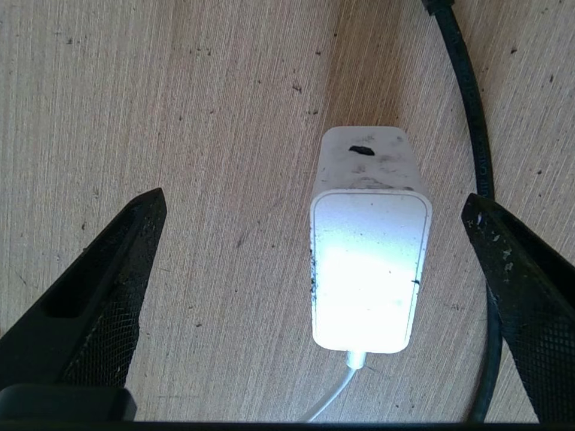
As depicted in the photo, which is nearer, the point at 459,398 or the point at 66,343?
the point at 66,343

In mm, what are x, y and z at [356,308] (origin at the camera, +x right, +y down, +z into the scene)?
(18, 25, 104)

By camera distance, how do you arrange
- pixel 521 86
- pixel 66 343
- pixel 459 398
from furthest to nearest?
pixel 459 398, pixel 521 86, pixel 66 343

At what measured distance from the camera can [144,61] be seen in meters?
0.146

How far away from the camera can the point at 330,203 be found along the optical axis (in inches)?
3.59

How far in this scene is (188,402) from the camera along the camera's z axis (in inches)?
7.16

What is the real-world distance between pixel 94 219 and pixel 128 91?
0.057 metres

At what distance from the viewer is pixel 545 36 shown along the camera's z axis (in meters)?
0.127

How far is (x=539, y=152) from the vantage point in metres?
0.135

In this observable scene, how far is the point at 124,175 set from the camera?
159mm

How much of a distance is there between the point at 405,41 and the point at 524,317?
0.094 meters

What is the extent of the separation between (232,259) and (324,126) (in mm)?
64

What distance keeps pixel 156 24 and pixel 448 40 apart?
10.2 cm

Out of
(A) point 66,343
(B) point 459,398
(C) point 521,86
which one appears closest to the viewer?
(A) point 66,343

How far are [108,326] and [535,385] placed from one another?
0.091 m

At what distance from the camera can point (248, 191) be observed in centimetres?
15.3

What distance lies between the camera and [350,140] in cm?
11.4

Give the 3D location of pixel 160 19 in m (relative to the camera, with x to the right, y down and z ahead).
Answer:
(-0.046, -0.071, 0.142)

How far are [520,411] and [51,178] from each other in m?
0.218

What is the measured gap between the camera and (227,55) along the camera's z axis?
141 mm

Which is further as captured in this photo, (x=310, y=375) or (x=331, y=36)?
(x=310, y=375)

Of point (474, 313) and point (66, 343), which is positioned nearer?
point (66, 343)

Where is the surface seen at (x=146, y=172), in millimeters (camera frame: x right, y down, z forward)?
(-57, -17, 157)
